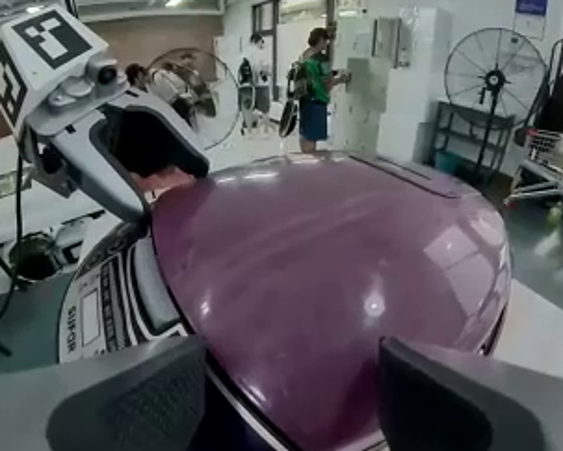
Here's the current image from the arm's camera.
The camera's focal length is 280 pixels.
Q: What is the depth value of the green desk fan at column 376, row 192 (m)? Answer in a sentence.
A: I'd need a view that shows the green desk fan, and this one doesn't.
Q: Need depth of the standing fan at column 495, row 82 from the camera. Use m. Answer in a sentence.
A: The camera sees the standing fan at column 495, row 82 at a depth of 1.69 metres.
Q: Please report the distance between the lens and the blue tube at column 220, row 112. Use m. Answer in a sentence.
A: There isn't a blue tube in this view.
